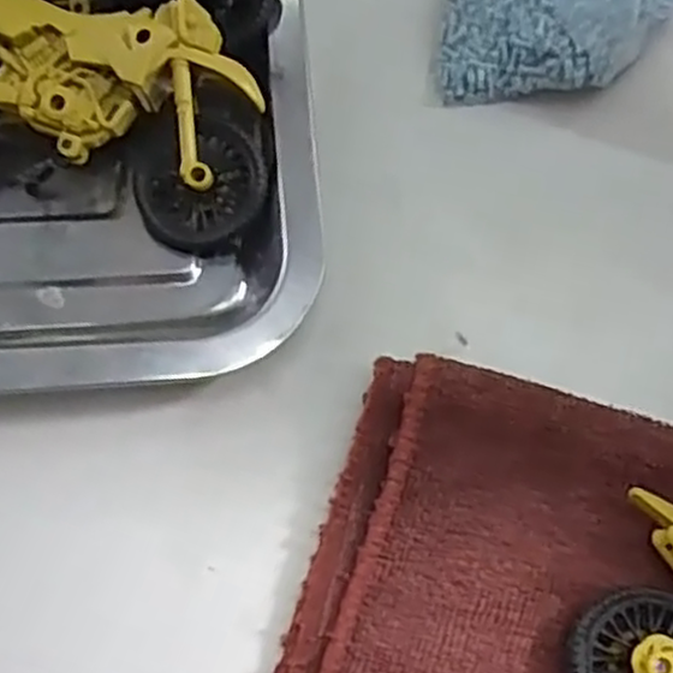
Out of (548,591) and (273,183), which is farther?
(273,183)

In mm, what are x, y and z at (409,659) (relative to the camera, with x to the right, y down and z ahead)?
(18, 82, 217)

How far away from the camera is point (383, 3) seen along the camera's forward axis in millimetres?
289

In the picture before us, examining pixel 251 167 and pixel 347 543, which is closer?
pixel 347 543

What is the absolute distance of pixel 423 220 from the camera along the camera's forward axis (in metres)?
0.265

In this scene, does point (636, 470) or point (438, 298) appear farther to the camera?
point (438, 298)

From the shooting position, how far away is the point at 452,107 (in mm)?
282

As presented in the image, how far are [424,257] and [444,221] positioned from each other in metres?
0.015

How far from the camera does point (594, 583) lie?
0.226m

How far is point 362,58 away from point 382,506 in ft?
0.469

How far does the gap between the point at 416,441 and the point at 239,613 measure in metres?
0.065

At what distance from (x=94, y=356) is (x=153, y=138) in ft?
0.231

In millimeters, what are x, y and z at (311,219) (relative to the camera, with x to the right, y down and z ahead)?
(-7, -33, 249)

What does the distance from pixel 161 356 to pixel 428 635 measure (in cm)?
10.0

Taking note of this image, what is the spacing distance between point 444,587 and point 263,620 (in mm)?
48

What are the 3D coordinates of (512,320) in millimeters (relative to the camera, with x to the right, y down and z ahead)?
(53, -5, 260)

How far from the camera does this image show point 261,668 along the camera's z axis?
220mm

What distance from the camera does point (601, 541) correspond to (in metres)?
0.230

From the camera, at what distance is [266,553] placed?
0.753 feet

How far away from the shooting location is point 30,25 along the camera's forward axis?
0.247 metres

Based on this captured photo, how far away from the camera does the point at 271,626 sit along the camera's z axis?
22.4cm
